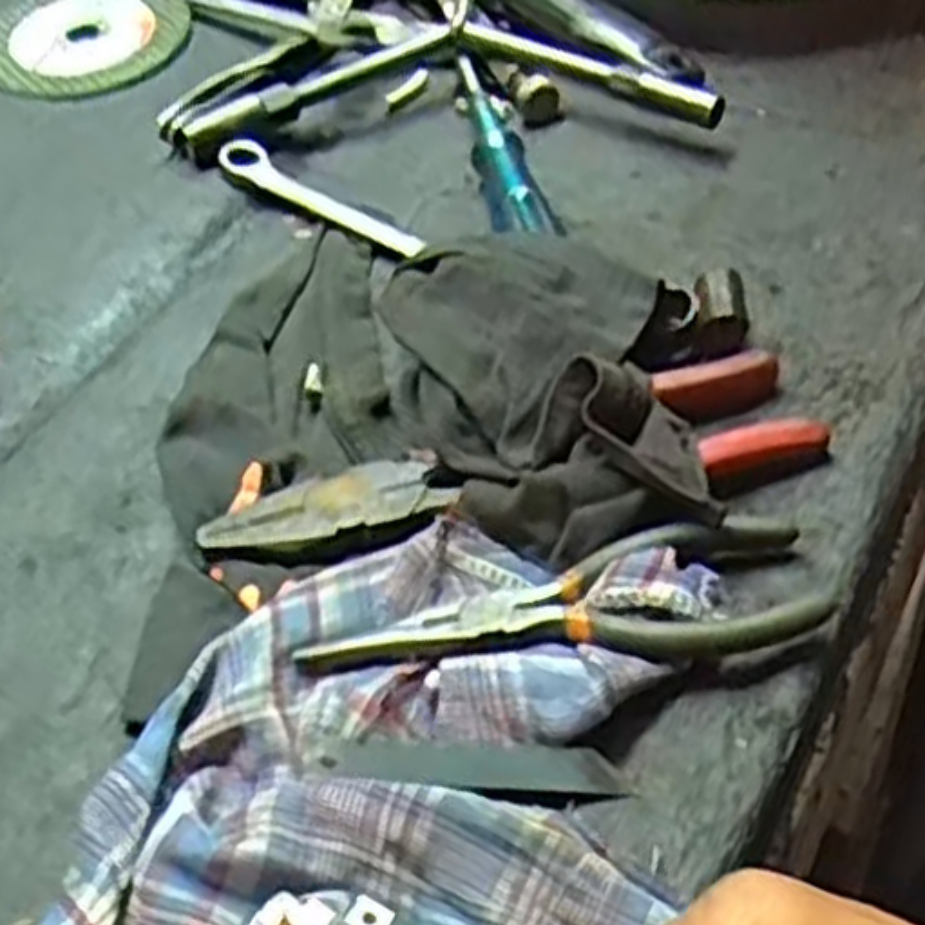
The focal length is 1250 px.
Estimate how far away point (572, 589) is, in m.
0.367
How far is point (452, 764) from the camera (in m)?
0.343
